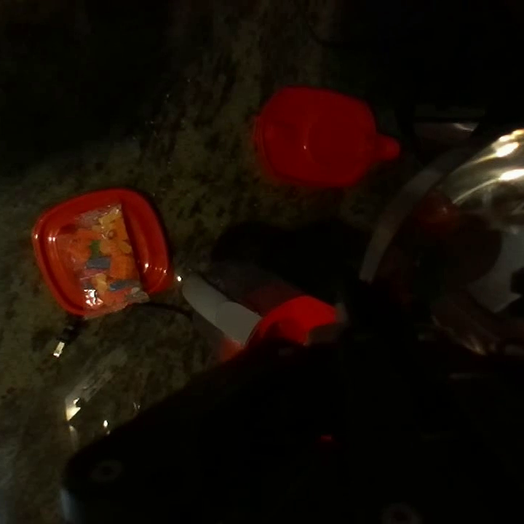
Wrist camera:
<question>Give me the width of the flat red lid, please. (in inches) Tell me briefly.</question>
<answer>Probably around 5.4 in.</answer>
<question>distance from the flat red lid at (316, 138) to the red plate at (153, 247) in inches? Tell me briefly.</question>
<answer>Looks like 10.9 in.</answer>
